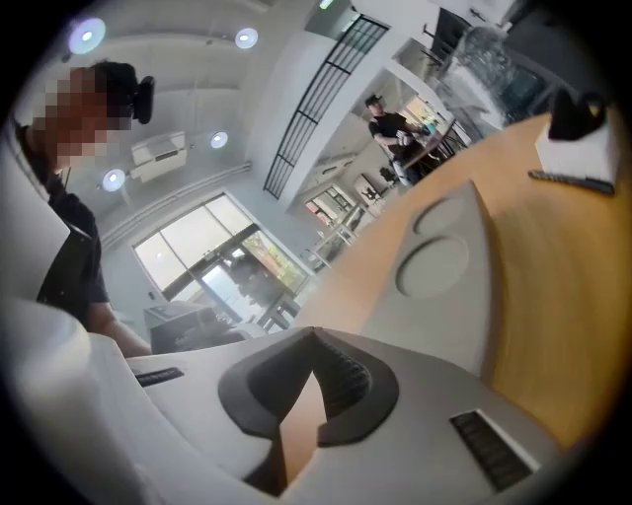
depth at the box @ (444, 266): 12 centimeters
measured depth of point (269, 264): 508 centimeters
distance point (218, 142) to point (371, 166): 720 centimeters
